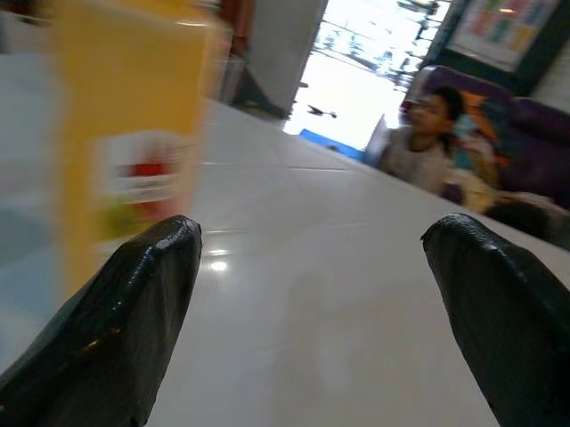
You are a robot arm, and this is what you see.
<question>Let me know whether the orange bottle seen at (133, 150) is farther from the camera than 8 in. Write 1 for yes and 0 for no.</question>
<answer>0</answer>
<question>between point (440, 266) and point (319, 294) which is further from camera</question>
<answer>point (319, 294)</answer>
<question>camera to point (304, 325) distance pls
(in inches)</question>
<answer>approximately 8.9 in</answer>
<question>What distance separates point (527, 316) from the camera? (in inches)</question>
<answer>approximately 2.5 in</answer>
<question>I'm trying to figure out how much farther back point (268, 243) is than point (485, 350). Any idea? (in inches)</question>
<answer>approximately 8.5 in</answer>
<question>Point (440, 266) from the orange bottle seen at (133, 150), distance? (in inches)</question>
<answer>approximately 4.4 in</answer>
